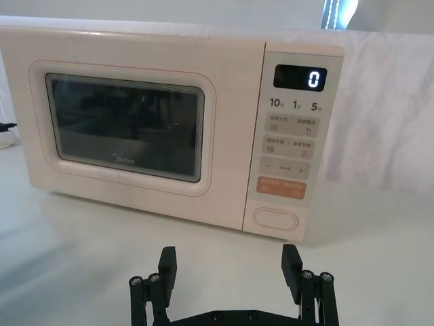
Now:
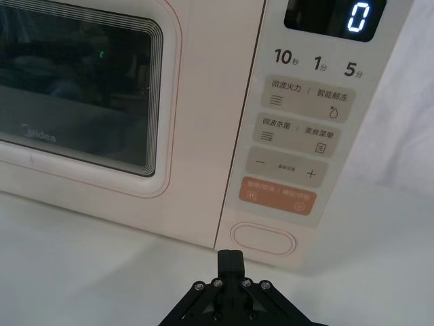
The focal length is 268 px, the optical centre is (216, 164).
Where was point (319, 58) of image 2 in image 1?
[295, 101]
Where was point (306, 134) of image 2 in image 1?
[294, 145]
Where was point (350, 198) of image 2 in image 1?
[348, 198]
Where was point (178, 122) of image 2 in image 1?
[215, 145]
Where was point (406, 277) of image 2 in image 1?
[387, 248]
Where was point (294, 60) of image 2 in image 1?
[281, 104]
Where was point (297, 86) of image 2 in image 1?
[285, 118]
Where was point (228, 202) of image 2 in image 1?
[249, 194]
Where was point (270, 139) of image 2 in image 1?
[272, 151]
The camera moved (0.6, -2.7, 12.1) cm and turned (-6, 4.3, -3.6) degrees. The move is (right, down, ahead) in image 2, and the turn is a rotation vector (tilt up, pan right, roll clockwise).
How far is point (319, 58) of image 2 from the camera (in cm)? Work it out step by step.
Match in image 1: (295, 101)
Lens distortion: small
Without the rotation = (295, 101) rotated by (6, -4.3, 3.6) degrees = (280, 77)
Parallax in x = 280 − 319 = -39 px
Pixels from centre = 280 − 216 = 64 px
Depth = (focal length × move right − pixels from centre × move ahead) / parallax = (268 × 0.6 − 64 × 12.1) / (-39) = (160.8 − 774.4) / (-39) = -613.6 / (-39) = 15.7 cm
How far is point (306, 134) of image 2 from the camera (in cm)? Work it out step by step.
Match in image 1: (294, 145)
Lens distortion: small
Without the rotation = (294, 145) rotated by (6, -4.3, 3.6) degrees = (275, 121)
Parallax in x = 275 − 306 = -31 px
Pixels from centre = 275 − 216 = 59 px
Depth = (focal length × move right − pixels from centre × move ahead) / parallax = (268 × 0.6 − 59 × 12.1) / (-31) = (160.8 − 713.9) / (-31) = -553.1 / (-31) = 17.8 cm
